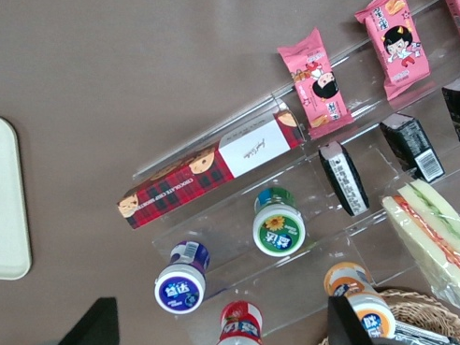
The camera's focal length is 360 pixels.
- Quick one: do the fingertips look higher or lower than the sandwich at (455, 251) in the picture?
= lower
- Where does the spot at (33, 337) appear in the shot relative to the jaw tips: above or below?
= below
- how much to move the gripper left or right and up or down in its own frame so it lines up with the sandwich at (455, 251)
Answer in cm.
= 20.3 right, 4.0 down
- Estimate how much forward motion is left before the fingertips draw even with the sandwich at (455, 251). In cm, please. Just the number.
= 17.9
